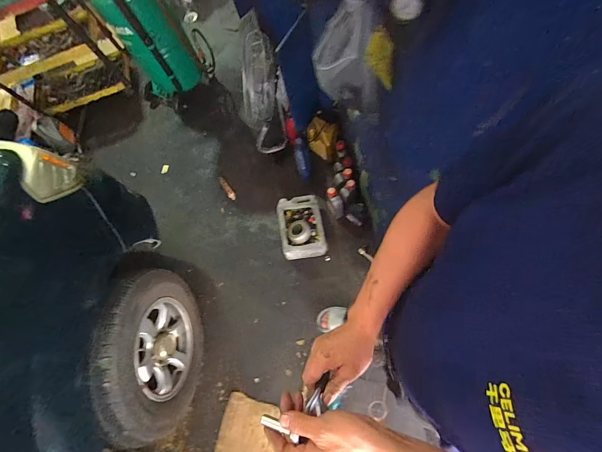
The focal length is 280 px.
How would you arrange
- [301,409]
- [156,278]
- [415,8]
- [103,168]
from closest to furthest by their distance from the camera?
[301,409]
[415,8]
[156,278]
[103,168]

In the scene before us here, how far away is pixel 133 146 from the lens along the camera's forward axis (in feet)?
6.569

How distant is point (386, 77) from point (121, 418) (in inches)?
52.61

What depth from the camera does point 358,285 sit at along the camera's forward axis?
1498 mm

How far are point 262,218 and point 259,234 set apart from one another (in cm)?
10.1

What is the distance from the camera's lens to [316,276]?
154.8 cm

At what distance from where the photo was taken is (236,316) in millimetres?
1596

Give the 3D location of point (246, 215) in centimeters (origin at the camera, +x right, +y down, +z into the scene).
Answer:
(-34.8, -6.4, 177.2)

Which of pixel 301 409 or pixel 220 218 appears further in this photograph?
pixel 220 218

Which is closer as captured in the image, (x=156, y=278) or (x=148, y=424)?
(x=148, y=424)

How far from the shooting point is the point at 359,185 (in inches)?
59.35

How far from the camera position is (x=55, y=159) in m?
0.922

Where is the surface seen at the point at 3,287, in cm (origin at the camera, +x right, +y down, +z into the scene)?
(-105.4, 21.9, 98.9)

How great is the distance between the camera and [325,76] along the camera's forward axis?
0.807 meters

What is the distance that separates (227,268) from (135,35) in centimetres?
151.2

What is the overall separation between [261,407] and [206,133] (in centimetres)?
175.8

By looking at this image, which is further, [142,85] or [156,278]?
[142,85]

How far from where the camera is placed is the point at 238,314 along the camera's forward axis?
5.263 feet

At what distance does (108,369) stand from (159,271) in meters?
0.463

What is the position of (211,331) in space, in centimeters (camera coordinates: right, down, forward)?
(-50.0, 59.3, 156.4)

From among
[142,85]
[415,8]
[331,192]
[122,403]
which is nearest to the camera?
[415,8]

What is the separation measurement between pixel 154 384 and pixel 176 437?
514 mm

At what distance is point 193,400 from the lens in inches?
58.69
